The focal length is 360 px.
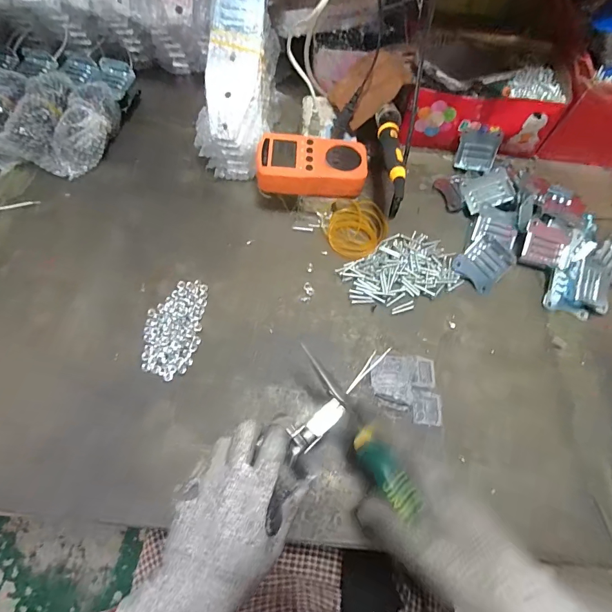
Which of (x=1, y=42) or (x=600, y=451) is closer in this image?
(x=600, y=451)

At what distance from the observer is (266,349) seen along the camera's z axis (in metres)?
0.389

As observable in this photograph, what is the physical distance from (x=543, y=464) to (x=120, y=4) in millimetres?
705

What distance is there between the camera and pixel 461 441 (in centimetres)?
36.1

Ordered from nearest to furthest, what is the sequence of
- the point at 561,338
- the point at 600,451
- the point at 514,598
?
the point at 514,598
the point at 600,451
the point at 561,338

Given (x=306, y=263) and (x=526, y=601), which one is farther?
(x=306, y=263)

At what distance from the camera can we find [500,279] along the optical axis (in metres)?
0.430

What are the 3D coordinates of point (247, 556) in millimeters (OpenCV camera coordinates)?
(-42, 181, 261)

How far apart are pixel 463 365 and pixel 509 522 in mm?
147

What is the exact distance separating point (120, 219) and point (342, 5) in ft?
1.309

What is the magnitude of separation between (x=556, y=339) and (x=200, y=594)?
42.1 centimetres

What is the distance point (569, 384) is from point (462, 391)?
11.8 cm

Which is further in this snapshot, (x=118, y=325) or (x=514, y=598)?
(x=118, y=325)

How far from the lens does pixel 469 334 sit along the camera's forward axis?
0.407 meters

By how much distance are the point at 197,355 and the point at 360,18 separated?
494mm

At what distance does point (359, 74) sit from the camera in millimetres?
480

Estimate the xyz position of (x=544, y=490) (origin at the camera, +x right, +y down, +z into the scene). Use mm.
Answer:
(226, 175, 342)

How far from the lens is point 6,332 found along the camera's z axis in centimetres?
37.8

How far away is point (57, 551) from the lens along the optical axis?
0.928m

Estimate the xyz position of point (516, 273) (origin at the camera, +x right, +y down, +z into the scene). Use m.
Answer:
(0.257, -0.040, 0.443)

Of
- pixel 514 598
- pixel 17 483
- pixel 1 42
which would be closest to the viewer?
pixel 514 598

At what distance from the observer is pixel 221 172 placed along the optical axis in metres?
0.474

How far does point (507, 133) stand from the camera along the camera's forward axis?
49.1 centimetres
